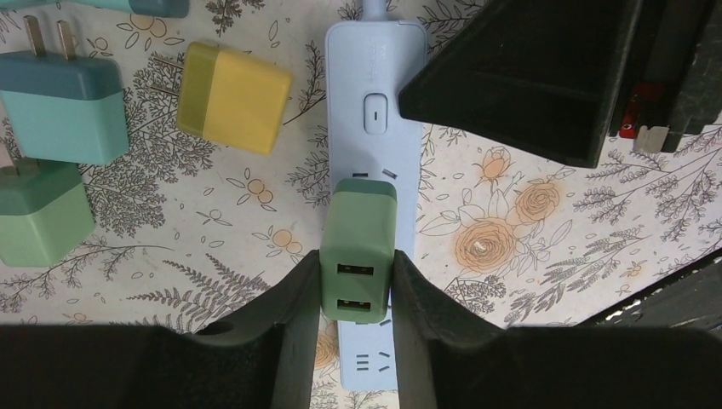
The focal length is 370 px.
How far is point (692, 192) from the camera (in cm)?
22.3
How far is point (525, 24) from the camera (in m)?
0.116
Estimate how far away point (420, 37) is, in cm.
15.2
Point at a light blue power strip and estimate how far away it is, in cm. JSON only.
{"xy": [374, 94], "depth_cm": 16.1}
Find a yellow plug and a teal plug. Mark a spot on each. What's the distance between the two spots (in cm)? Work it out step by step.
Yellow plug: at (233, 98), depth: about 16.1 cm
Teal plug: at (64, 107), depth: about 15.9 cm
Difference across the image: about 7.5 cm
Depth difference = 16.1 - 15.9 = 0.2 cm
Straight-line distance = sqrt(difference across the image^2 + depth difference^2) = sqrt(7.5^2 + 0.2^2) = 7.5 cm
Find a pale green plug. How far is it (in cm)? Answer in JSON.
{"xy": [38, 212], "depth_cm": 17.1}
